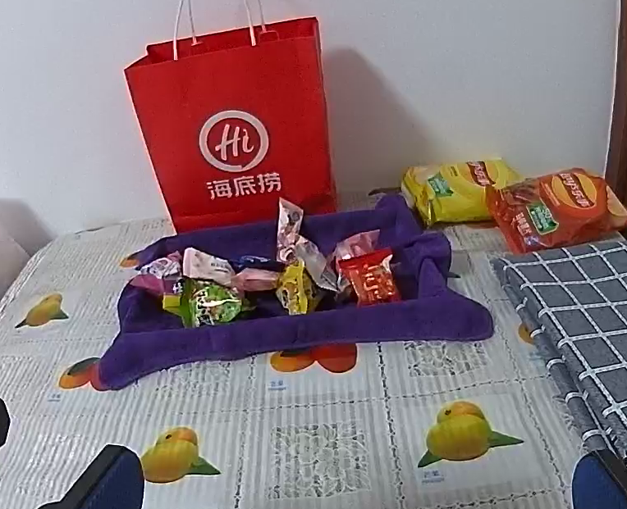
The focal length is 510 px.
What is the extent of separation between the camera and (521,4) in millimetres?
617

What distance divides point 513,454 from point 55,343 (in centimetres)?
51.6

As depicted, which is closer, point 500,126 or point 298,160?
point 298,160

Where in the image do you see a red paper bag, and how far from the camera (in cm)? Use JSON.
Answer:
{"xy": [234, 124], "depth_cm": 58.4}

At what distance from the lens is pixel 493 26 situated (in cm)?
63.8

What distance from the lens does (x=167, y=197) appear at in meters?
0.65

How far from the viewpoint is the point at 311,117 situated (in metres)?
0.59

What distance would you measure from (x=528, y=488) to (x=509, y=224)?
0.35 meters

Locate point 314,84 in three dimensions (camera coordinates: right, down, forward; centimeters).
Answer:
(-0.1, -19.6, 56.0)

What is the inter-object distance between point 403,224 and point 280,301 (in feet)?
0.61

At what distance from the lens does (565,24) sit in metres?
0.63

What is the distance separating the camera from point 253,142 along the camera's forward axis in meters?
0.60

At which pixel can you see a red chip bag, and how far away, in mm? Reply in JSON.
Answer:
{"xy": [562, 207], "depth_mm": 576}

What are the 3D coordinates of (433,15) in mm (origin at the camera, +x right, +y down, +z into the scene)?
(159, -337, 634)

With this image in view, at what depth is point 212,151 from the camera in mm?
606

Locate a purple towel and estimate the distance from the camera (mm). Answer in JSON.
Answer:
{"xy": [282, 334], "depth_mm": 479}

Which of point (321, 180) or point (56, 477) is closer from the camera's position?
point (56, 477)

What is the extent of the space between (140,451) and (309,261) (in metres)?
0.25

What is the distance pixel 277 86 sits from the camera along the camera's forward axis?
22.01 inches

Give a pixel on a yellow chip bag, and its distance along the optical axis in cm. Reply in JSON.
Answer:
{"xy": [459, 190], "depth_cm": 64.9}

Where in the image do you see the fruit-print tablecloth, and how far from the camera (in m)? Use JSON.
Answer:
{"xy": [349, 452], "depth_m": 0.374}

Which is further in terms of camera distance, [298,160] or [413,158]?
[413,158]
